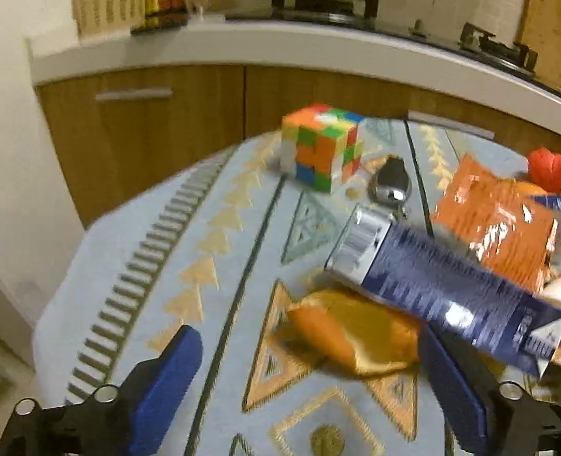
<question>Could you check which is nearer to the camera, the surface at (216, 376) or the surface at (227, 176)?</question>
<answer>The surface at (216, 376).</answer>
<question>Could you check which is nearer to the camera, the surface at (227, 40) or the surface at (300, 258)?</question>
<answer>The surface at (300, 258).</answer>
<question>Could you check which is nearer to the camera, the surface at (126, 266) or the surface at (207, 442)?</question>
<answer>The surface at (207, 442).</answer>
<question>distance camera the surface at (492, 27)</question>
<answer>Roughly 26.6 inches.</answer>
